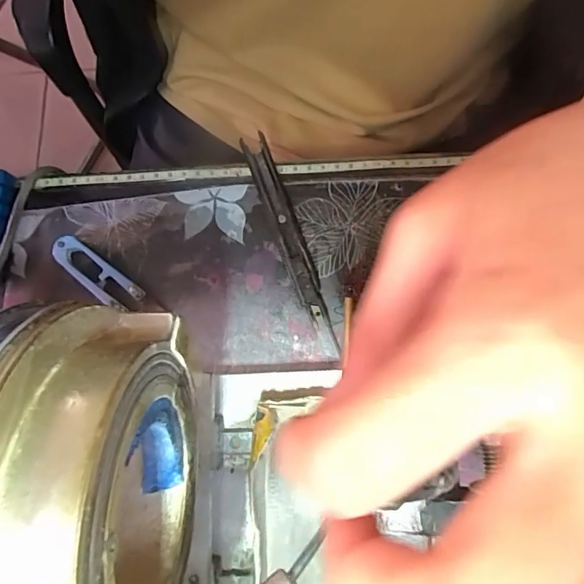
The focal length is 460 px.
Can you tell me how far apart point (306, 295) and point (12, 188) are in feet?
0.73

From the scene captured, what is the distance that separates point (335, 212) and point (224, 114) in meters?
0.21

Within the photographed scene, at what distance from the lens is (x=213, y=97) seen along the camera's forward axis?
45.2 centimetres

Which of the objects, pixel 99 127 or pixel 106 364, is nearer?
pixel 106 364

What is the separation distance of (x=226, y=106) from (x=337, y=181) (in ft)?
0.63

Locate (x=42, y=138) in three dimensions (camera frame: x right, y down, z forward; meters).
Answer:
(-0.579, -0.362, 1.086)

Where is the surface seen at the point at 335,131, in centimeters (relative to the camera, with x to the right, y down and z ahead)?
(4.3, -15.5, 43.2)

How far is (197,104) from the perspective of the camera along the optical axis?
0.46 meters

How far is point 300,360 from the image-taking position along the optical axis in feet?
0.99

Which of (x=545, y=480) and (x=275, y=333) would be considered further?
(x=275, y=333)

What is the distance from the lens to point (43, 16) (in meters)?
0.41

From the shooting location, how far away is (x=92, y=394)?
122 millimetres

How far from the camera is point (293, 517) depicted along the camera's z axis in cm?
26.0

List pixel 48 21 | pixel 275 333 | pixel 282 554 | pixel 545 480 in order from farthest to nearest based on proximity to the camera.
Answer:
pixel 48 21 → pixel 275 333 → pixel 282 554 → pixel 545 480

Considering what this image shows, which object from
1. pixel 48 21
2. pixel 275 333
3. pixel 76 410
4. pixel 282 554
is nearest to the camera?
pixel 76 410

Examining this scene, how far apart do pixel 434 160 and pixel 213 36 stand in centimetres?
23.6

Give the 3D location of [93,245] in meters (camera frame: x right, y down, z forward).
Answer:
(-0.136, -0.034, 0.325)

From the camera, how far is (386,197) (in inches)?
12.38

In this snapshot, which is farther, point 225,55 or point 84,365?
point 225,55

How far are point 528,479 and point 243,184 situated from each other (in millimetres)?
284

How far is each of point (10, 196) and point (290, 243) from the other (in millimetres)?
201

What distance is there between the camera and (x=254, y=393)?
0.28m

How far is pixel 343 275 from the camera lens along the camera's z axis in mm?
308
